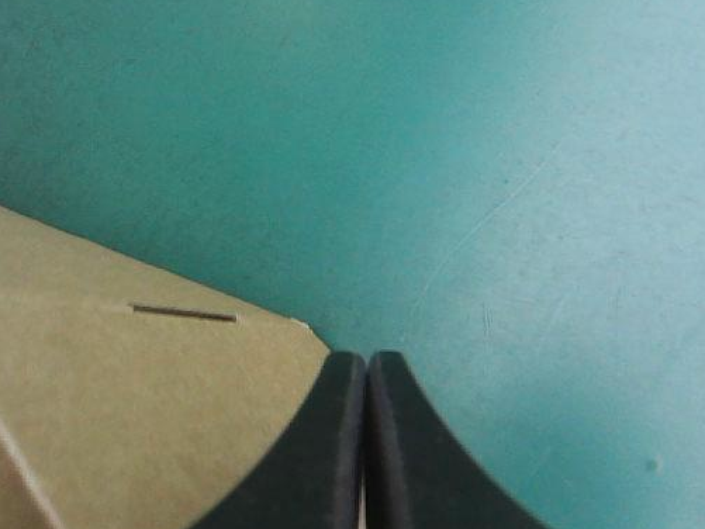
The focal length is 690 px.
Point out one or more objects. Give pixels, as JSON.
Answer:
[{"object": "short dark slit", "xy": [185, 314]}]

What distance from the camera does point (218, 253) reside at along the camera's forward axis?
30.9 centimetres

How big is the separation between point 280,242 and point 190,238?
4.3cm

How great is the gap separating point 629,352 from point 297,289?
13.2 cm

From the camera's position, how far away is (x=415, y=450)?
8.8 centimetres

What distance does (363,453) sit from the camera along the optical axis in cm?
10.3

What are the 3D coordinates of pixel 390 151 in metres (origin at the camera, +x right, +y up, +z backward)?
(0.016, 0.049, -0.296)

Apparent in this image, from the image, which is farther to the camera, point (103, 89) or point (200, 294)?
point (103, 89)

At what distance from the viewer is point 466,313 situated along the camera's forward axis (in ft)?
0.905

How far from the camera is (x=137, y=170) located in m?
0.328

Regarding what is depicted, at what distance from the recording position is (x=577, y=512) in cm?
25.4

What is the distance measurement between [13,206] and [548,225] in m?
0.254

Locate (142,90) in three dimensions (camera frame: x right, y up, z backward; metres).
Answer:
(-0.102, 0.085, -0.335)

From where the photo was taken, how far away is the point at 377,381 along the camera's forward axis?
106 millimetres

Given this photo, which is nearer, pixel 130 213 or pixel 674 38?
pixel 674 38

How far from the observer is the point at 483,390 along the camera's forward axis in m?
0.269

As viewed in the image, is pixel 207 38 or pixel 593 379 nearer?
pixel 593 379

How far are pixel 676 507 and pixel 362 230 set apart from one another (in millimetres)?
152
